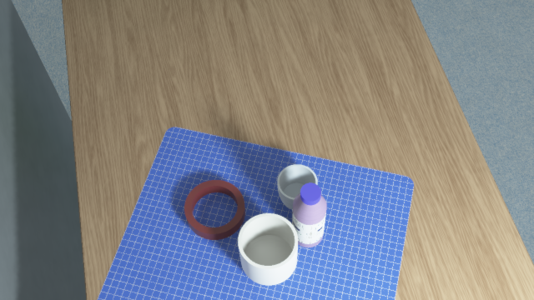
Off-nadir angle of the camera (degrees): 31
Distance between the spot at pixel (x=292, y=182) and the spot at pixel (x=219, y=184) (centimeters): 13
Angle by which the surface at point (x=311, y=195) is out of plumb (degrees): 90
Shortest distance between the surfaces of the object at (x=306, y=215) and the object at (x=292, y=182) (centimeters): 1
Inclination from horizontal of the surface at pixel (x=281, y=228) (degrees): 90
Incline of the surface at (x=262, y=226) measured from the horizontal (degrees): 90
